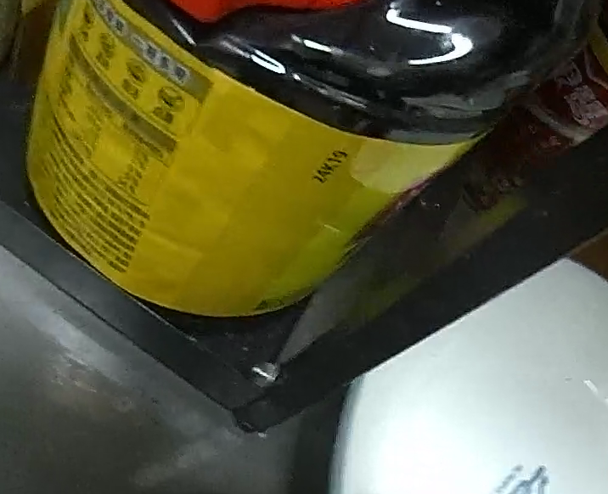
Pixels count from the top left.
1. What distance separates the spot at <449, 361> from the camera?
18.3 cm
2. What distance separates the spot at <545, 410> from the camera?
19.7 cm
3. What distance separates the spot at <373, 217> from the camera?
12.5 cm
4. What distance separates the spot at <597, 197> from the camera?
7.5 cm
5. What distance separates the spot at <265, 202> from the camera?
11.1 cm
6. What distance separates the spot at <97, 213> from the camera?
12.7 cm
